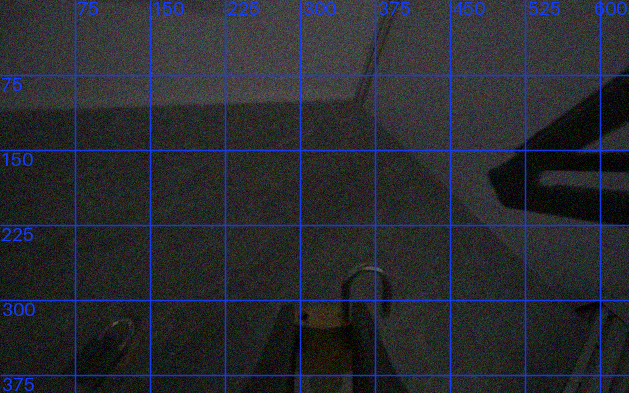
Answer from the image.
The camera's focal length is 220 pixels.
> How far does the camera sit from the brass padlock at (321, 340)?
~75 millimeters.
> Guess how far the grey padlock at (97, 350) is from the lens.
~202 millimeters.
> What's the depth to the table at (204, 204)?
~342 millimeters.
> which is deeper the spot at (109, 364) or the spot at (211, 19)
The spot at (211, 19).
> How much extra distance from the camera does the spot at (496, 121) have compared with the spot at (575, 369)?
~157 millimeters.
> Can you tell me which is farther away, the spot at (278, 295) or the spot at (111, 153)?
The spot at (111, 153).
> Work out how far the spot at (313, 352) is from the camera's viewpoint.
~68 millimeters.
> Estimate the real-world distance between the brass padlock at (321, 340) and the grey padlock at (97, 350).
~256 millimeters.
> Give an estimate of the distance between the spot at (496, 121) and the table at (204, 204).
~587 millimeters.
